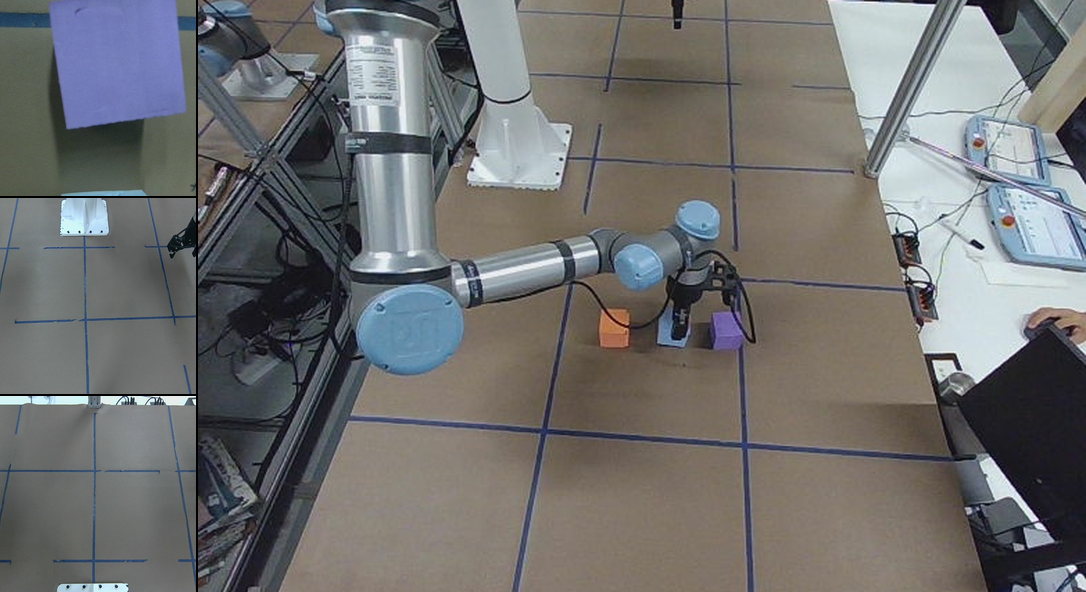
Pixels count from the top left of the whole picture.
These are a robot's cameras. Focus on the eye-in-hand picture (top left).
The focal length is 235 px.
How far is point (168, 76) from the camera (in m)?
0.114
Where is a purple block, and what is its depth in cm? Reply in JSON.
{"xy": [117, 60], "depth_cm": 11.2}
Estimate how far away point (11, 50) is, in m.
0.165
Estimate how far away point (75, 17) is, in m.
0.109
